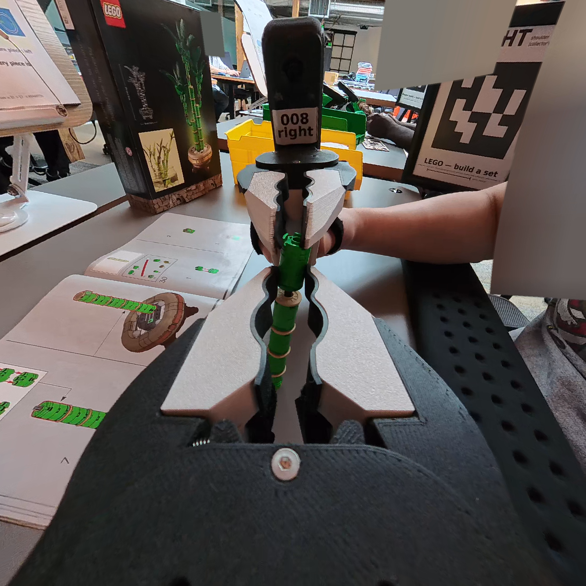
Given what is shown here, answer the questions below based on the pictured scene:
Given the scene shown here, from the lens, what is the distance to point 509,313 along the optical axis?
1.587 feet

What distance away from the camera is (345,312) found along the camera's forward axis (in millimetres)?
98

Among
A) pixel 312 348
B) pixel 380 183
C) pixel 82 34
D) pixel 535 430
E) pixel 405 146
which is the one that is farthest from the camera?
pixel 405 146

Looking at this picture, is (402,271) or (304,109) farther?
(402,271)

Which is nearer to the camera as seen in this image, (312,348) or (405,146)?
(312,348)

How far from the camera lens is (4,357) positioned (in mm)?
211

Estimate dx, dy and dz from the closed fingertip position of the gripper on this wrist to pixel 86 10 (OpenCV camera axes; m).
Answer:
(-0.228, -0.298, 0.119)

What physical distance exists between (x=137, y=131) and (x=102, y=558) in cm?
46.0

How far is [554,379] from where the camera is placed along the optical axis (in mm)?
231

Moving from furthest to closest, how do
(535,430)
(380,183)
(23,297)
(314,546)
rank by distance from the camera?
1. (380,183)
2. (23,297)
3. (535,430)
4. (314,546)

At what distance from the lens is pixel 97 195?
46.0 cm

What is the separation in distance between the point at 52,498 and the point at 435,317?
342 millimetres

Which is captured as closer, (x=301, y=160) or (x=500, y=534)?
(x=500, y=534)

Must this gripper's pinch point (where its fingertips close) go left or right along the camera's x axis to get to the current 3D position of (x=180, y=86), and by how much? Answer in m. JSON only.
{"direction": "left", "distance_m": 0.177}

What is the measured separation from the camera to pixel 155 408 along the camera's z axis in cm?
6.5

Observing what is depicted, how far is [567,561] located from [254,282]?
9.03 inches

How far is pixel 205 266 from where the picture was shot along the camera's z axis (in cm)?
32.9

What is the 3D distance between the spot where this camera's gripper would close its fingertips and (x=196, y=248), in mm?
258

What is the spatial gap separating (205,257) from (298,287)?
0.244m

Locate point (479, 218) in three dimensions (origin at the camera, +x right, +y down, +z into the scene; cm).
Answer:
(23.4, -9.3, 30.9)

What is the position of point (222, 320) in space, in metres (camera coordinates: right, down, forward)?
(-0.027, 0.011, 0.094)

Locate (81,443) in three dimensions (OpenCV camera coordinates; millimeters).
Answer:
(-147, 104, 171)

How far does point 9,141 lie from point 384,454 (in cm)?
228.6

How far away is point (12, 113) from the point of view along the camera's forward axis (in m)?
0.275

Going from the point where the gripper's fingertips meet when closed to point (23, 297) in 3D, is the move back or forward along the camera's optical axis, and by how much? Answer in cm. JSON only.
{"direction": "forward", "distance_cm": 10.9}

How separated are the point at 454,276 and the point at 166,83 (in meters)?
0.504

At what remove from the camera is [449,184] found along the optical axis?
609mm
